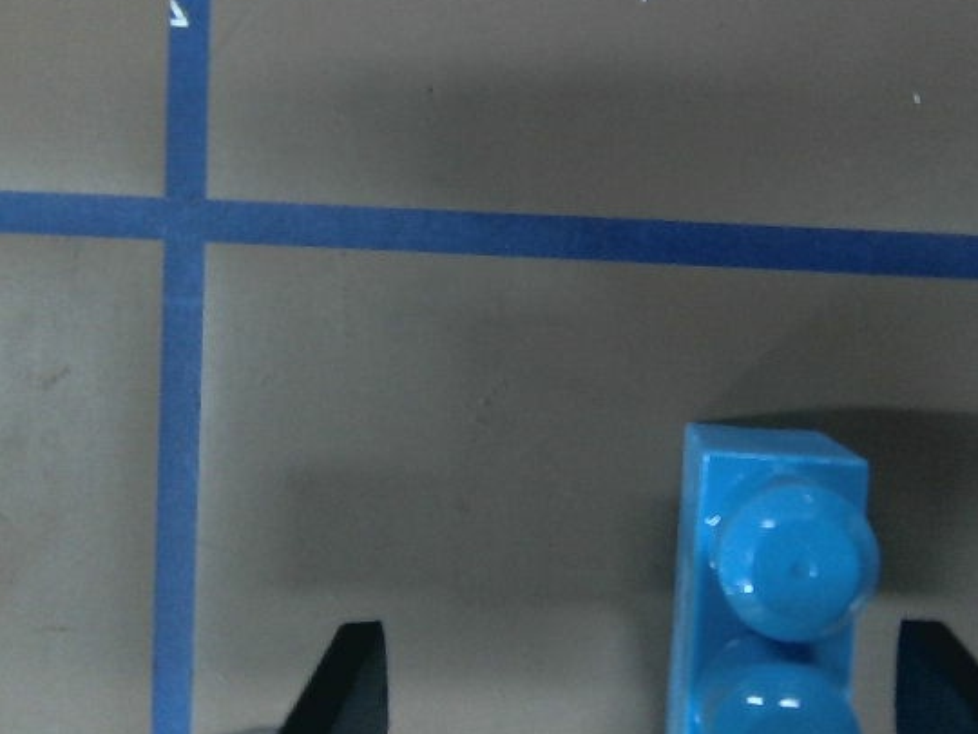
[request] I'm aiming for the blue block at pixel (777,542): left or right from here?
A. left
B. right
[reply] B. right
